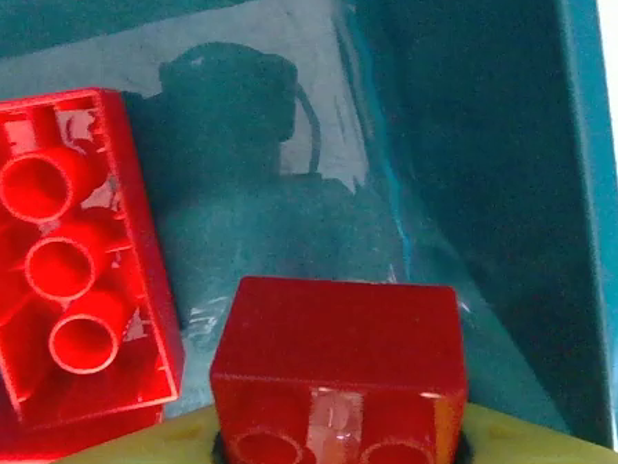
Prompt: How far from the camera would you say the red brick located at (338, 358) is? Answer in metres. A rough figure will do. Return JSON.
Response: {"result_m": 0.07}

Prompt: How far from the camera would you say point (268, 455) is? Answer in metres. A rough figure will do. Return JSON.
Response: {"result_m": 0.07}

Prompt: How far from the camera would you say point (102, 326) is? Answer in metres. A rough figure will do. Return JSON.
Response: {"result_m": 0.12}

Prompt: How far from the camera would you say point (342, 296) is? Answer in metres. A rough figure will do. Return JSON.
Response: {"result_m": 0.08}

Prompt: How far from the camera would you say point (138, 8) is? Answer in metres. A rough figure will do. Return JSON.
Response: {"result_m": 0.11}

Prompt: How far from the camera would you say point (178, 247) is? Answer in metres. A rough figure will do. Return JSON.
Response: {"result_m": 0.13}

